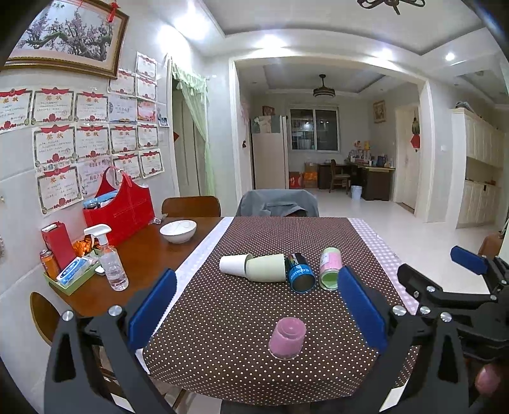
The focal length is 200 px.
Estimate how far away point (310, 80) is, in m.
3.464
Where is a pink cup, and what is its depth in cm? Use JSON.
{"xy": [287, 338], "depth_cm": 27.9}
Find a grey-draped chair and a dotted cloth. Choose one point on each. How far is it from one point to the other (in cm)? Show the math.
Grey-draped chair: pixel (277, 204), depth ≈ 124.0 cm
Dotted cloth: pixel (254, 236), depth ≈ 83.3 cm
Gap in the image plane ≈ 20.7 cm
Depth gap = 124.0 - 83.3 = 40.7 cm
Distance = √(gap in the image plane² + depth gap²) = √(20.7² + 40.7²) = 45.7 cm
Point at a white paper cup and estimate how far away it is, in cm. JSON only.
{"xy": [234, 263], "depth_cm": 54.3}
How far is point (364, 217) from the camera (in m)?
2.752
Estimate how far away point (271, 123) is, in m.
3.749
